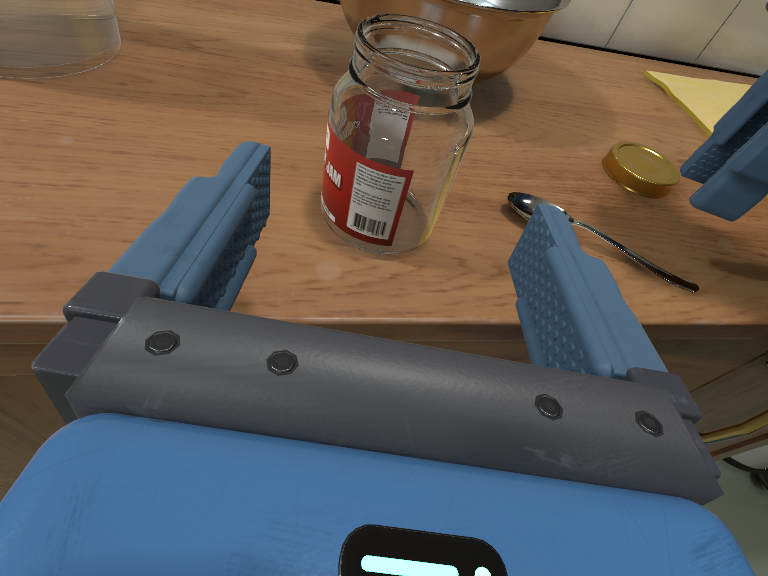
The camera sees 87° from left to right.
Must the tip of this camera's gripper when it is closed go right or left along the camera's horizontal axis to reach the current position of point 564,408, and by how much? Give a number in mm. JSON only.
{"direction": "right", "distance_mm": 24}

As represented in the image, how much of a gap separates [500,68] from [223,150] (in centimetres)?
22.5

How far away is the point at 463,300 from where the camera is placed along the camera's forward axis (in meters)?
0.227

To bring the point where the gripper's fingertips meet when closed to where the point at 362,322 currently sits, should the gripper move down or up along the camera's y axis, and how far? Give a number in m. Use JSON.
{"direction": "down", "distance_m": 0.047}

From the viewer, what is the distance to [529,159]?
0.332 m

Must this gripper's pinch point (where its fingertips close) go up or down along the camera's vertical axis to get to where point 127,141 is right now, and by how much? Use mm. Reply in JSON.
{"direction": "up", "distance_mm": 62}

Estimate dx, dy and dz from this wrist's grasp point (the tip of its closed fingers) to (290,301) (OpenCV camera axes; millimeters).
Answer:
(-53, 36, 54)

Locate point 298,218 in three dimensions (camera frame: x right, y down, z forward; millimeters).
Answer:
(-51, -41, 241)

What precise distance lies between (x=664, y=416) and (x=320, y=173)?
24.1 centimetres

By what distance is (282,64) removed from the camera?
13.71 inches

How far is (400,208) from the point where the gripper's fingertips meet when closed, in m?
0.054

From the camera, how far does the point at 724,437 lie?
1.307 ft

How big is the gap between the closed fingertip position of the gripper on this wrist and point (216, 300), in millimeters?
74

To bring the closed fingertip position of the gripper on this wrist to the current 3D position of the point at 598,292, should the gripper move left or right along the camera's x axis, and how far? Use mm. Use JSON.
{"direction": "right", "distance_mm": 52}

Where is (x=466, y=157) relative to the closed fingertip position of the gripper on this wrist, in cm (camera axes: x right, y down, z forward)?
(5.8, -7.2, 16.5)

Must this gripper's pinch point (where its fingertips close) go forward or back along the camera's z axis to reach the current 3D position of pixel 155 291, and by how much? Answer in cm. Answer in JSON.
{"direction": "back", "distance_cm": 7.1}

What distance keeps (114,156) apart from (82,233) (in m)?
0.064

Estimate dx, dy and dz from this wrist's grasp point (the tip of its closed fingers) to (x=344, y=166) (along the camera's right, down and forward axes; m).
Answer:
(-0.025, -0.029, 0.045)

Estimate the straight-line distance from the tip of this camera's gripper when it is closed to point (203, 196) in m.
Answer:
0.070

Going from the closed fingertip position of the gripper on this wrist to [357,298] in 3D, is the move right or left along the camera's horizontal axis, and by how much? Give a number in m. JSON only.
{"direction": "left", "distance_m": 0.020}
